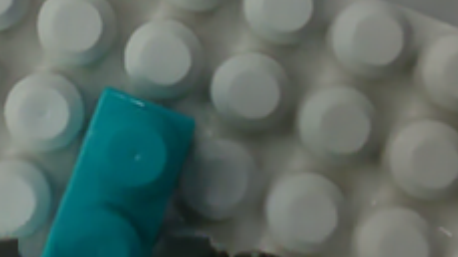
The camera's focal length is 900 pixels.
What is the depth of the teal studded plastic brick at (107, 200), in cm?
28.5
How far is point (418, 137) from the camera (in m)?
0.307
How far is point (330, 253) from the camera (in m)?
0.312
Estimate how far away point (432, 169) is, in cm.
30.6
